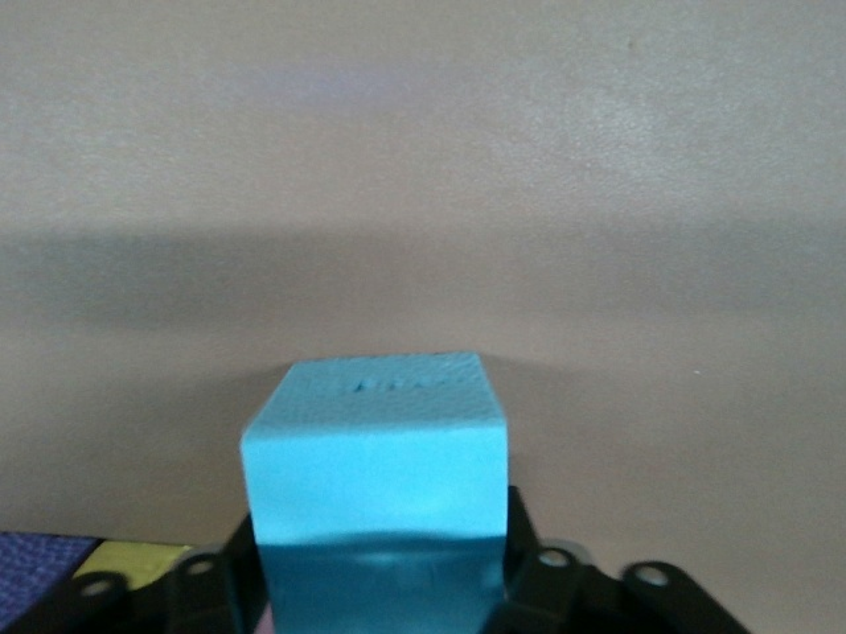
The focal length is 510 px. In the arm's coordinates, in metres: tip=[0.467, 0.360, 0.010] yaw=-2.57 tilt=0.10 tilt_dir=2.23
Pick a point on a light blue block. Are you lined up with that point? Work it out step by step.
Light blue block: at (377, 455)
Where the gripper would land: (392, 505)
Gap right in the picture: about 0.000 m
Gap up in the picture: about 0.038 m
Picture right, in the arm's axes = (cos(yaw), sin(yaw)) = (cos(-2.57), sin(-2.57)) = (-0.841, -0.541)
Picture up, in the arm's axes = (-sin(yaw), cos(yaw)) = (0.541, -0.841)
Move = gap right * picture right + gap up * picture up = 0.000 * (-0.841, -0.541) + 0.038 * (0.541, -0.841) = (0.021, -0.032) m
Target = tip + move = (0.467, 0.360) + (0.021, -0.032) = (0.488, 0.328) m
Length of the move = sqrt(0.021^2 + (-0.032)^2) = 0.038 m
Lined up (within 0.02 m)? 0.038 >= 0.02, so no
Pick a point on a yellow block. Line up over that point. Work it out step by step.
Yellow block: at (142, 562)
Where the gripper would land: (392, 505)
Gap right in the picture: about -0.087 m
Gap up in the picture: about -0.025 m
Picture right, in the arm's axes = (cos(yaw), sin(yaw)) = (cos(-2.57), sin(-2.57)) = (-0.841, -0.541)
Picture up, in the arm's axes = (-sin(yaw), cos(yaw)) = (0.541, -0.841)
Move = gap right * picture right + gap up * picture up = -0.087 * (-0.841, -0.541) + (-0.025) * (0.541, -0.841) = (0.060, 0.068) m
Target = tip + move = (0.467, 0.360) + (0.060, 0.068) = (0.527, 0.428) m
Length of the move = sqrt(0.060^2 + 0.068^2) = 0.091 m
Lined up before moving (within 0.02 m)? 0.091 >= 0.02, so no
